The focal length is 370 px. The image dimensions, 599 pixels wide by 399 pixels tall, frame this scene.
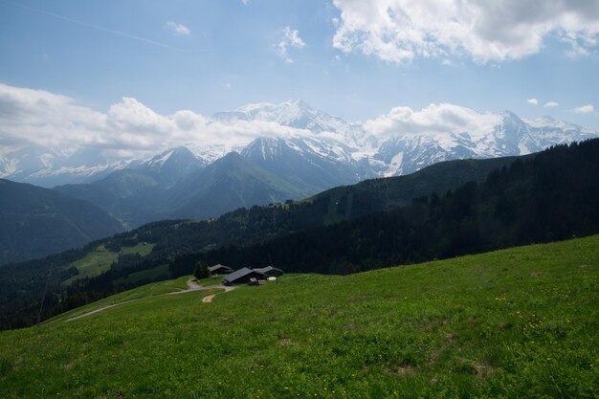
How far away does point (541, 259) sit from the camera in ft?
104

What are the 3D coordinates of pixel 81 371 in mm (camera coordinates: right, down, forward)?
(-10702, 8468, 17969)

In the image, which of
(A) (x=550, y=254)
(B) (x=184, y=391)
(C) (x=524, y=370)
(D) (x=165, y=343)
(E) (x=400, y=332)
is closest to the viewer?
(C) (x=524, y=370)

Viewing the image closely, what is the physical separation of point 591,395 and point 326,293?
76.6 ft

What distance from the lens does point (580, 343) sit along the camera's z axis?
1345 centimetres

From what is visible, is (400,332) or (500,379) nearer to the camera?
(500,379)

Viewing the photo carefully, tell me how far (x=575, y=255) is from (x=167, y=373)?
106 ft

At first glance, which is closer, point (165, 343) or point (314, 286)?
point (165, 343)

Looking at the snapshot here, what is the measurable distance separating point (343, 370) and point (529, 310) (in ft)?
33.0

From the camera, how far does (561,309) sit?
17.0 metres

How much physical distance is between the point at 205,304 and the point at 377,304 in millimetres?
19414

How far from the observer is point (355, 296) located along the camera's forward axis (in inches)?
1152

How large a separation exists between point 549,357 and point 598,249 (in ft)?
83.3

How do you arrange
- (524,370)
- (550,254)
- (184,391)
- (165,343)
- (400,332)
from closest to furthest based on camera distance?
(524,370)
(184,391)
(400,332)
(165,343)
(550,254)

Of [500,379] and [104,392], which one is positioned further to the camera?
[104,392]

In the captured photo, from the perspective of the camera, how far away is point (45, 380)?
57.6 feet

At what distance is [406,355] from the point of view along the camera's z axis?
15281 millimetres

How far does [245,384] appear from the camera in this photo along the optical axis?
1453 centimetres

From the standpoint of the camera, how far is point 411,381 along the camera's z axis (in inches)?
513

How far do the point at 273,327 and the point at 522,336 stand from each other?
12.7 meters

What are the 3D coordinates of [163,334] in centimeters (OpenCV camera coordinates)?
(-839, 831, 2250)

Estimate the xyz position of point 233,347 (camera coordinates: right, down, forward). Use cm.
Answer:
(-340, 769, 1895)

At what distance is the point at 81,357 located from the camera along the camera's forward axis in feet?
66.2
